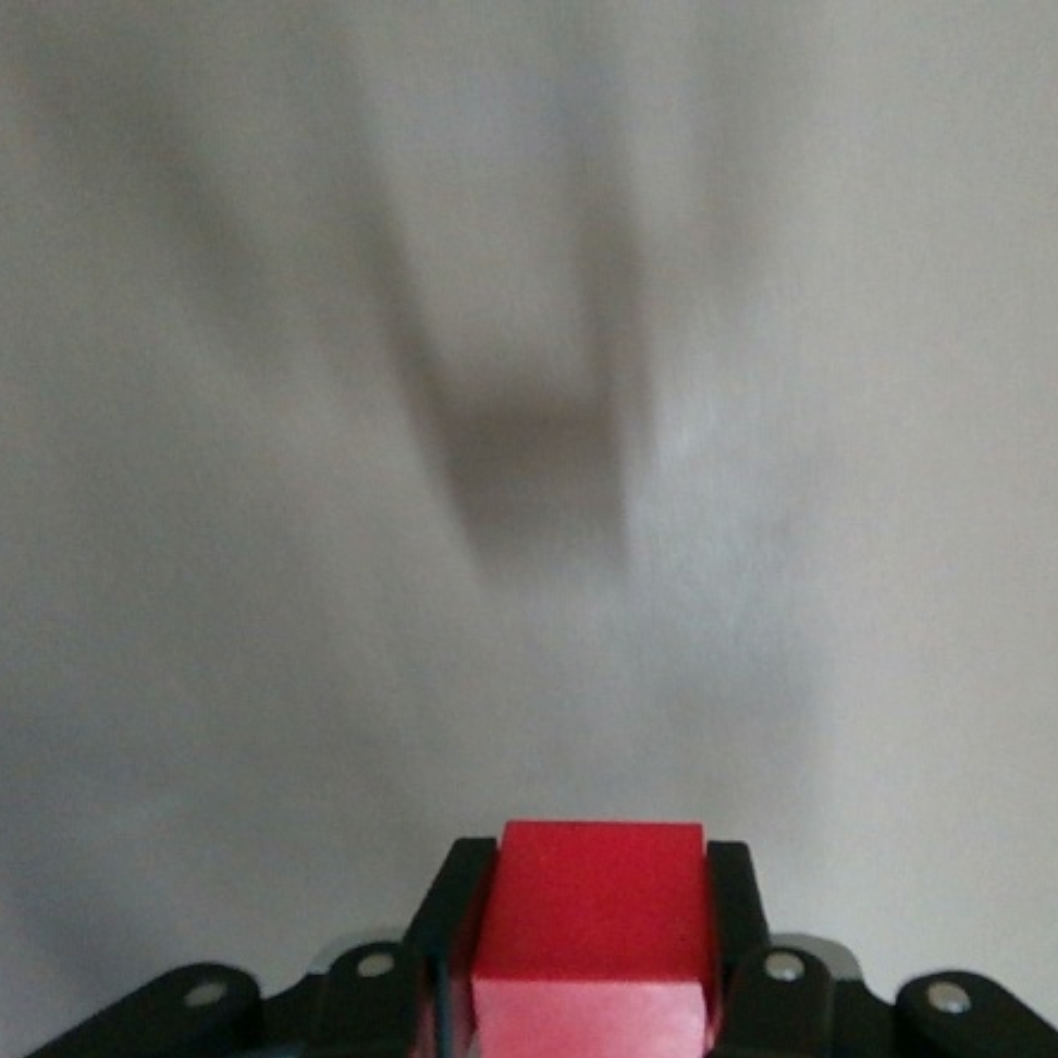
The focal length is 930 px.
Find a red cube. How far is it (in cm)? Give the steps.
Position in the image: (595, 954)
Edge pixels: (474, 979), (712, 979)
Size in the image = 712 − 474 = 238 px
Physical size ≈ 3.2 cm
Distance from the camera = focal length × physical size / size in the image = 930 × 3.2 / 238 = 12.5 cm
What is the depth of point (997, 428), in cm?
20.1
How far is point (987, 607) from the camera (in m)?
0.229
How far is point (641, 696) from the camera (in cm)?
23.9
